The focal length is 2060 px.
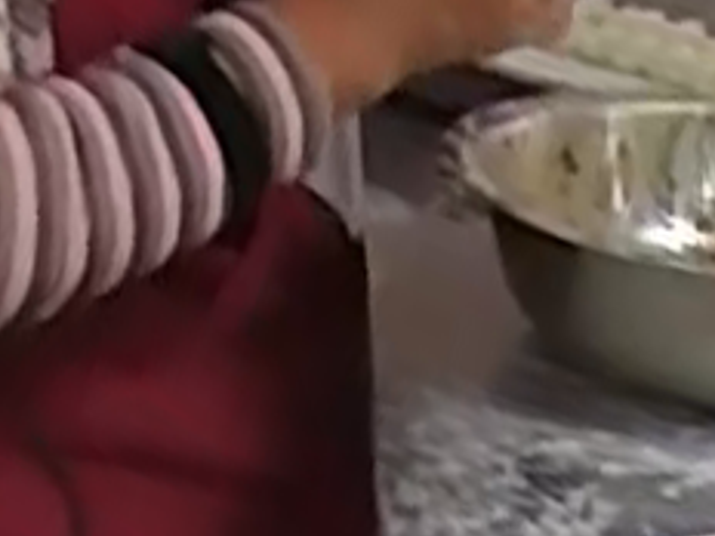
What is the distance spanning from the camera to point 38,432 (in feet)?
2.893

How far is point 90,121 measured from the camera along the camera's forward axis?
0.765 m

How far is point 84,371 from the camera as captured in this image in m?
0.903

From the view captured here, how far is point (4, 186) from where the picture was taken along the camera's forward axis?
754mm

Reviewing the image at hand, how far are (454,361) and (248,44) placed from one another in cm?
24.2

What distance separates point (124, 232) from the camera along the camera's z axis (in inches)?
30.65

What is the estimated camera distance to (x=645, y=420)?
82.5 cm

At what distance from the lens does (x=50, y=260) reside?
762mm

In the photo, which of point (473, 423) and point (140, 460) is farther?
point (140, 460)

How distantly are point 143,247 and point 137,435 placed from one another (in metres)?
0.135

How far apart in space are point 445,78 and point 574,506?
19.30 inches

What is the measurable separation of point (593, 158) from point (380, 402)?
0.188 metres

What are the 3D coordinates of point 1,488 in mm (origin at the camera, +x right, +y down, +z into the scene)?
(-145, 91, 874)

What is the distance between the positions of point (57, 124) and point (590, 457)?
0.772ft

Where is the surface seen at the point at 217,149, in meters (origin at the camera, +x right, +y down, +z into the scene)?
(-0.053, -0.045, 0.802)

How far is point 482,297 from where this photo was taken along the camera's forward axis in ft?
3.288

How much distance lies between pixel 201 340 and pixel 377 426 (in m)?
0.096

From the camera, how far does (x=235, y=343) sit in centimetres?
86.5

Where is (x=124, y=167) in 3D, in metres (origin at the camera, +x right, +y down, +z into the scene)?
(-0.084, -0.037, 0.774)
